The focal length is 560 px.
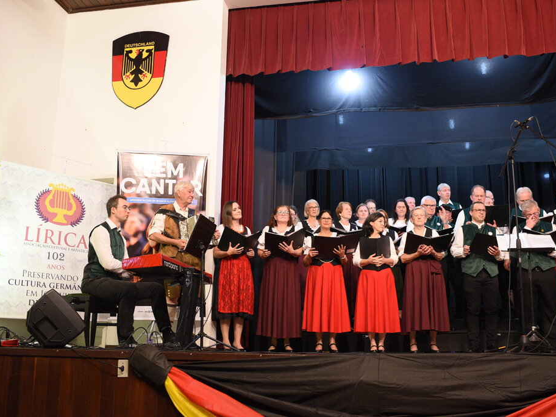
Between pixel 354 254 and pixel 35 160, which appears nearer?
pixel 354 254

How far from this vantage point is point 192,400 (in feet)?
11.7

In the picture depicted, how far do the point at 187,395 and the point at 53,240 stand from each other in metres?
2.80

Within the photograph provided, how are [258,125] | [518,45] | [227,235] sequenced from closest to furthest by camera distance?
[227,235], [518,45], [258,125]

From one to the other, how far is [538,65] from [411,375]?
424 centimetres

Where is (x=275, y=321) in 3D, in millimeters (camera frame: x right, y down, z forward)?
(-25, 1040, 5117)

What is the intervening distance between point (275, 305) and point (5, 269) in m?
2.58

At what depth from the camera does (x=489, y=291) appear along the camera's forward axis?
507 cm

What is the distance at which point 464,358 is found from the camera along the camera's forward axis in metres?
3.57

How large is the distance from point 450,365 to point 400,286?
190 cm

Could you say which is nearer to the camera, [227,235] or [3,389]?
[3,389]

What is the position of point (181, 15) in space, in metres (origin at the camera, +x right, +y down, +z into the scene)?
(-1.15, -2.31, 6.66)

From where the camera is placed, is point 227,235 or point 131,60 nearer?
point 227,235

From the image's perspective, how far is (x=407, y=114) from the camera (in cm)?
755

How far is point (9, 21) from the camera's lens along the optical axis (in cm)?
598

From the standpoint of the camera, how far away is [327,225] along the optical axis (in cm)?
522

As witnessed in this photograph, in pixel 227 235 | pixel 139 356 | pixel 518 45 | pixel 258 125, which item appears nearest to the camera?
pixel 139 356

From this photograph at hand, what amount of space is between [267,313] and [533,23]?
420cm

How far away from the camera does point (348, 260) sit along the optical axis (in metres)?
5.72

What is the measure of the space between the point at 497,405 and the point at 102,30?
5.96m

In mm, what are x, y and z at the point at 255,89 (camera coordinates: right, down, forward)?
(-277, -1478, 6939)

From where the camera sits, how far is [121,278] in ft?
14.8

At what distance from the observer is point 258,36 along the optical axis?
6634mm
